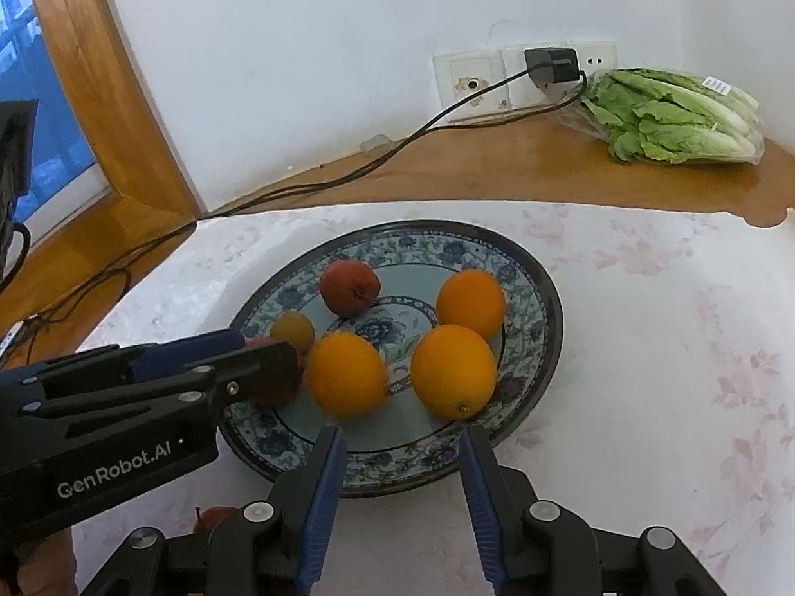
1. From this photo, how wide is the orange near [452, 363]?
33mm
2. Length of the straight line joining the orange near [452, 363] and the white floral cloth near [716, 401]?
119mm
